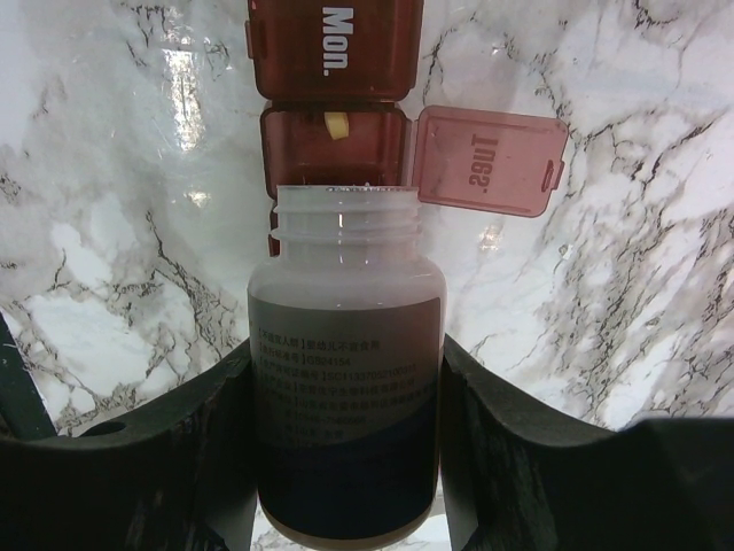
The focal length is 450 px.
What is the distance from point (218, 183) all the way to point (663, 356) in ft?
0.729

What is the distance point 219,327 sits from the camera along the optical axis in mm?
185

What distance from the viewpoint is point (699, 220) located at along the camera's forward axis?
174 millimetres

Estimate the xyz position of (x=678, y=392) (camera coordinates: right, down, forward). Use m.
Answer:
(0.168, 0.062, 0.243)

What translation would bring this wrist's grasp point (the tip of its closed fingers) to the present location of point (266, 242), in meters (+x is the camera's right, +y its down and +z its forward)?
(-0.031, -0.032, 0.013)

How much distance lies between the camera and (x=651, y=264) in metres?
0.186

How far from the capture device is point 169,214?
0.499 ft

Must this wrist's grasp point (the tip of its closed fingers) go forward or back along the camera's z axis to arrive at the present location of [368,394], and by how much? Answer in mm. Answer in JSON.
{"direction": "back", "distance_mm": 50}

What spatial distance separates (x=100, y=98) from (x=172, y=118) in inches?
0.78

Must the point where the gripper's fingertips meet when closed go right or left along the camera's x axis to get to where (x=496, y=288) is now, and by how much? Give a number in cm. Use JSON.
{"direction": "right", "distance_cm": 5.8}

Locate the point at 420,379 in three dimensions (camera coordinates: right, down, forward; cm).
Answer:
(1.2, 2.4, 10.5)

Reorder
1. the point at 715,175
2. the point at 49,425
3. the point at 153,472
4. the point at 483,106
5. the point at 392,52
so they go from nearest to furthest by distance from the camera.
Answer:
the point at 153,472, the point at 392,52, the point at 483,106, the point at 715,175, the point at 49,425

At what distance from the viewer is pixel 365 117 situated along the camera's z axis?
0.118 m

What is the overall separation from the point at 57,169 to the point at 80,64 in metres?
0.035

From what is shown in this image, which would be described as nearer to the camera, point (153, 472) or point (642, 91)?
point (153, 472)

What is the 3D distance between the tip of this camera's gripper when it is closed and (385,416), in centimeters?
5.0

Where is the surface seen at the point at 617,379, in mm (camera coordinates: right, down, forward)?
(128, 52, 231)

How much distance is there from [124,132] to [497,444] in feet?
0.439

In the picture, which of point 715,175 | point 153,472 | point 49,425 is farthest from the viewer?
point 49,425

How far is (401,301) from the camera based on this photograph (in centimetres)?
9.8

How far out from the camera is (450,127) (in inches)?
4.65

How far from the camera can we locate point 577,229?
0.171m

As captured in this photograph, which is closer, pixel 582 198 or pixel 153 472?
pixel 153 472

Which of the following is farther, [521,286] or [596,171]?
[521,286]

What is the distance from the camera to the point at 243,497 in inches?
4.20

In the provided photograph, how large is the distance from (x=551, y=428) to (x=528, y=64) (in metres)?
0.110

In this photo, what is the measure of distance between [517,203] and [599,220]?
2.49 inches
